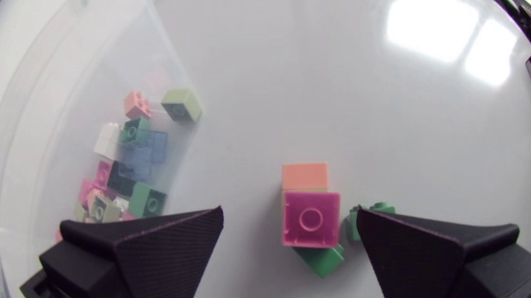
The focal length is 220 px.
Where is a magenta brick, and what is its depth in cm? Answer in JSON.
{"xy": [310, 207], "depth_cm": 11.7}
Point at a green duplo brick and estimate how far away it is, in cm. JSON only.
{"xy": [322, 259], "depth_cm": 12.5}
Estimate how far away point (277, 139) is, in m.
0.195
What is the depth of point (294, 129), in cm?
19.7
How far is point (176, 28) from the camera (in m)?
0.304
